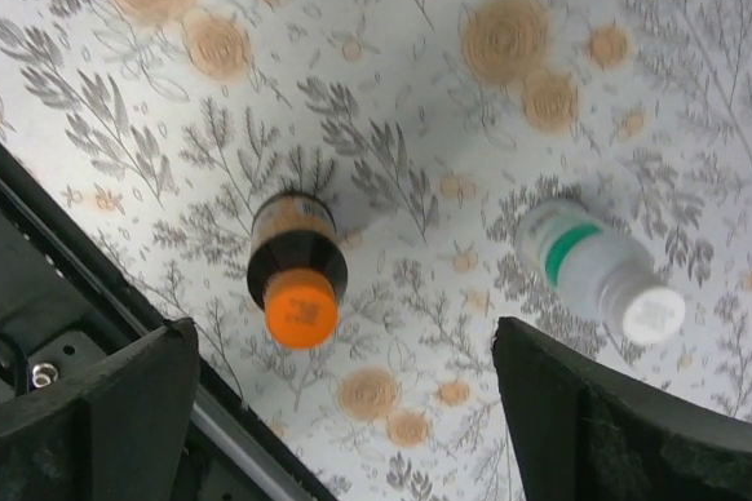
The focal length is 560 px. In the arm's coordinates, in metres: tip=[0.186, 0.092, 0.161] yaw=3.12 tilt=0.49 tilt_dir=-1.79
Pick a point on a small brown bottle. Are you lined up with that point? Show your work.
Small brown bottle: at (296, 270)
Spot straight below the gripper: (317, 176)
Gap right in the image ≈ -0.013 m
Gap up in the image ≈ -0.016 m
Image right, in the arm's axes = (cos(yaw), sin(yaw)) = (cos(3.12), sin(3.12)) = (-1.000, 0.022)
Image up, in the arm's axes = (-sin(yaw), cos(yaw)) = (-0.022, -1.000)
Move = gap right * image right + gap up * image up = -0.013 * (-1.000, 0.022) + (-0.016) * (-0.022, -1.000) = (0.013, 0.016) m
Goal = tip + move = (0.186, 0.092) + (0.013, 0.016) = (0.199, 0.108) m
Length of the move = sqrt(0.013^2 + 0.016^2) = 0.021 m
Lined up (within 0.02 m)? 0.021 >= 0.02, so no
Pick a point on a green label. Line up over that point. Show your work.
Green label: at (582, 231)
Spot straight below the gripper: (317, 176)
Gap right in the image ≈ 0.126 m
Gap up in the image ≈ -0.019 m
Image right, in the arm's axes = (cos(yaw), sin(yaw)) = (cos(3.12), sin(3.12)) = (-1.000, 0.022)
Image up, in the arm's axes = (-sin(yaw), cos(yaw)) = (-0.022, -1.000)
Move = gap right * image right + gap up * image up = 0.126 * (-1.000, 0.022) + (-0.019) * (-0.022, -1.000) = (-0.126, 0.022) m
Goal = tip + move = (0.186, 0.092) + (-0.126, 0.022) = (0.060, 0.114) m
Length of the move = sqrt((-0.126)^2 + 0.022^2) = 0.128 m
Lined up to begin with (within 0.02 m)? 0.128 >= 0.02, so no
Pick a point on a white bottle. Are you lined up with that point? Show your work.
White bottle: at (592, 264)
Spot straight below the gripper: (317, 176)
Gap right in the image ≈ 0.122 m
Gap up in the image ≈ -0.027 m
Image right, in the arm's axes = (cos(yaw), sin(yaw)) = (cos(3.12), sin(3.12)) = (-1.000, 0.022)
Image up, in the arm's axes = (-sin(yaw), cos(yaw)) = (-0.022, -1.000)
Move = gap right * image right + gap up * image up = 0.122 * (-1.000, 0.022) + (-0.027) * (-0.022, -1.000) = (-0.121, 0.030) m
Goal = tip + move = (0.186, 0.092) + (-0.121, 0.030) = (0.065, 0.122) m
Length of the move = sqrt((-0.121)^2 + 0.030^2) = 0.125 m
Lined up (within 0.02 m)? 0.125 >= 0.02, so no
